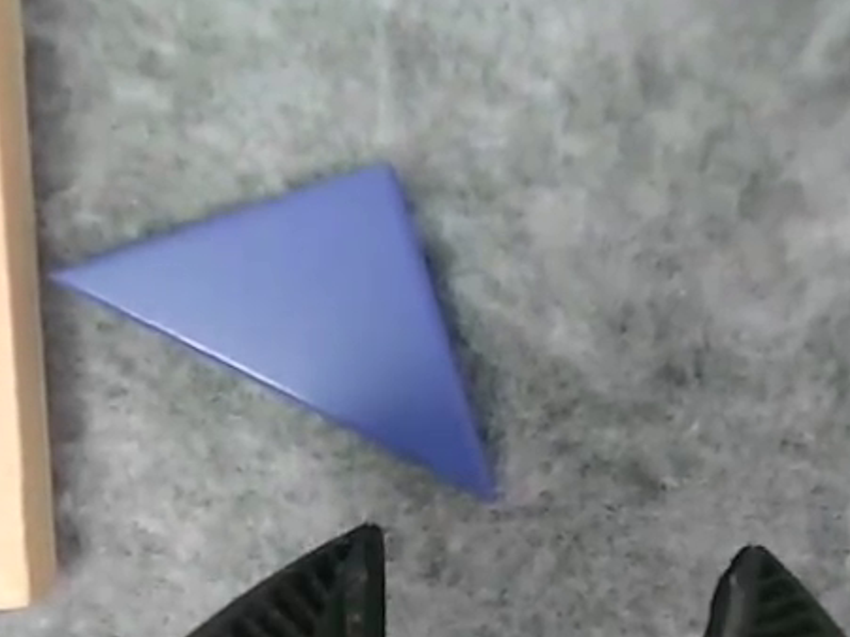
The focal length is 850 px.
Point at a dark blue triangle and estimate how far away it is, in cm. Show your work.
Pixel: (300, 313)
Edges: (272, 387), (386, 166)
Size in pixels = √((386 - 272)² + (387 - 166)²) = 249 px
Real size ≈ 3.4 cm
Depth = focal length · real size / size in pixels = 850 · 3.4 / 249 = 11.6 cm
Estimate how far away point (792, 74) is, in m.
0.121
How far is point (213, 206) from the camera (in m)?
0.123
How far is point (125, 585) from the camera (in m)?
0.132
